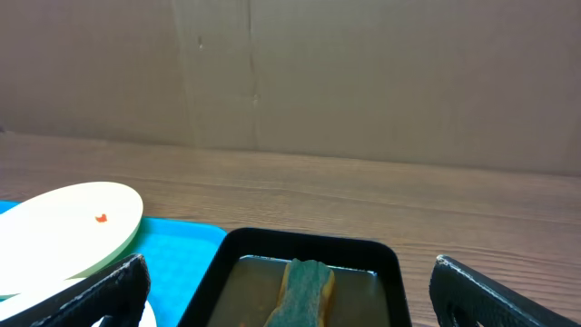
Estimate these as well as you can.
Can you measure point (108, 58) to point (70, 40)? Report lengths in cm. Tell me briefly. ~8.7 cm
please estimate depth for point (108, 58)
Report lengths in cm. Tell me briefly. About 60.5 cm from the camera.
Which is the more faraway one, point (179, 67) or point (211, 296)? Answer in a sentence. Point (179, 67), it's more distant.
